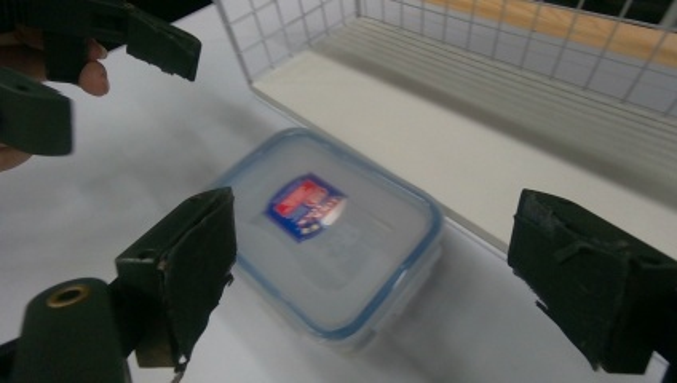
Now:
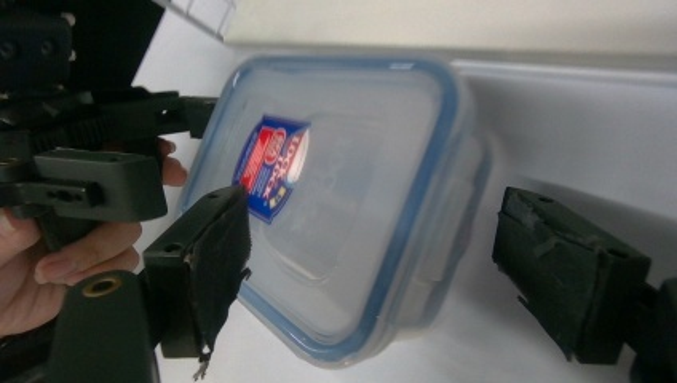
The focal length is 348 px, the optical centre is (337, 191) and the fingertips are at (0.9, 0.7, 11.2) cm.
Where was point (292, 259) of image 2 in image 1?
[310, 272]
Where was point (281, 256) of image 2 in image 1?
[302, 267]
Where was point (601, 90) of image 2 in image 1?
[487, 256]
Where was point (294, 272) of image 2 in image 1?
[308, 281]
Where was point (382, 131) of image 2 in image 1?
[396, 223]
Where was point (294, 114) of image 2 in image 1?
[336, 185]
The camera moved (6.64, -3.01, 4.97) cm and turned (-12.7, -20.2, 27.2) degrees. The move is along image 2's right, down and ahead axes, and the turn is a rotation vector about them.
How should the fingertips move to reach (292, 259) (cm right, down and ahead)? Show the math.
Same point in image 1: (310, 272)
Lens distortion: small
Corrected for the turn = (310, 272) rotated by (12.7, 20.2, -27.2) degrees = (453, 171)
Parallax in x = 453 - 292 = 161 px
Pixels from centre = 453 - 337 = 116 px
Depth = (focal length × move right - pixels from centre × move ahead) / parallax = (348 × 6.64 - 116 × 4.97) / 161 = (2310.72 - 576.52) / 161 = 1734.2 / 161 = 10.8 cm
Right of the camera = (x - centre x) × depth / focal length = (292 - 337) × 10.8 / 348 = -1.4 cm
Down from the camera = (y - centre y) × depth / focal length = (259 - 191) × 10.8 / 348 = 2.1 cm
Offset = (right, down, depth) - fingertips = (-1.4, 2.1, 10.8) - (0.9, 0.7, 11.2) = (-2.3, 1.4, -0.4) cm
If I closed now, would that point be between the fingertips? maybe
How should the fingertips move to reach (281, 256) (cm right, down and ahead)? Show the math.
Same point in image 1: (302, 267)
Lens distortion: small
Corrected for the turn = (302, 267) rotated by (12.7, 20.2, -27.2) degrees = (443, 170)
Parallax in x = 443 - 281 = 162 px
Pixels from centre = 443 - 337 = 106 px
Depth = (focal length × move right - pixels from centre × move ahead) / parallax = (348 × 6.64 - 106 × 4.97) / 162 = (2310.72 - 526.82) / 162 = 1783.9 / 162 = 11.0 cm
Right of the camera = (x - centre x) × depth / focal length = (281 - 337) × 11.0 / 348 = -1.8 cm
Down from the camera = (y - centre y) × depth / focal length = (256 - 191) × 11.0 / 348 = 2.1 cm
Offset = (right, down, depth) - fingertips = (-1.8, 2.1, 11.0) - (0.9, 0.7, 11.2) = (-2.7, 1.4, -0.2) cm
If I closed now, would that point be between the fingertips? maybe
